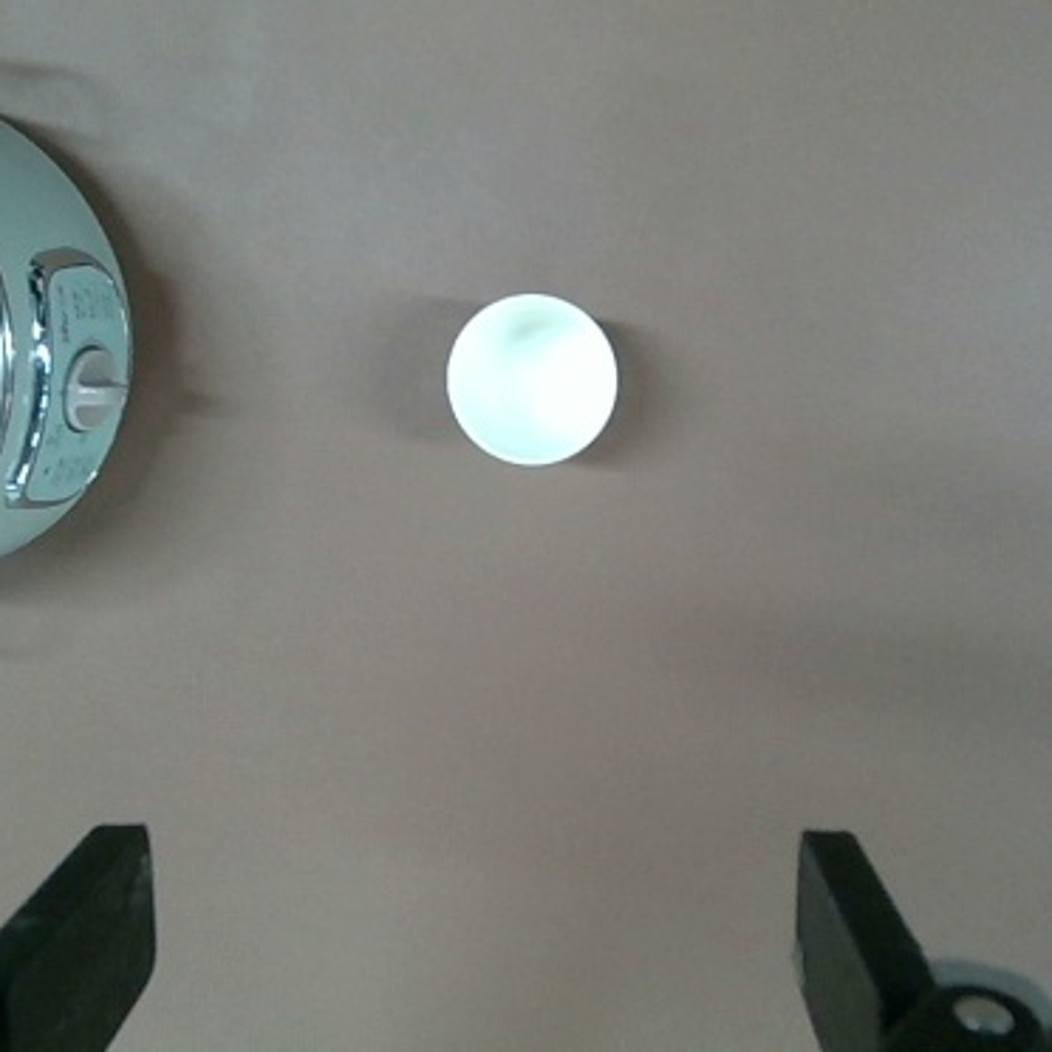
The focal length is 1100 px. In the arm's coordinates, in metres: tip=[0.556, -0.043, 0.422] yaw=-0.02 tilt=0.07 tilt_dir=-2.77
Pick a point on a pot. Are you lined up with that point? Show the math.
Pot: pixel (57, 352)
Going straight down, the gripper lands at: (577, 499)
Gap right in the image ≈ -0.226 m
Gap up in the image ≈ 0.086 m
Image right, in the arm's axes = (cos(yaw), sin(yaw)) = (cos(-0.02), sin(-0.02)) = (1.000, -0.020)
Image up, in the arm's axes = (-sin(yaw), cos(yaw)) = (0.020, 1.000)
Move = gap right * image right + gap up * image up = -0.226 * (1.000, -0.020) + 0.086 * (0.020, 1.000) = (-0.224, 0.091) m
New position = tip + move = (0.556, -0.043) + (-0.224, 0.091) = (0.332, 0.048) m
Length of the move = sqrt((-0.224)^2 + 0.091^2) = 0.242 m
Lined up (within 0.02 m)? 0.242 >= 0.02, so no
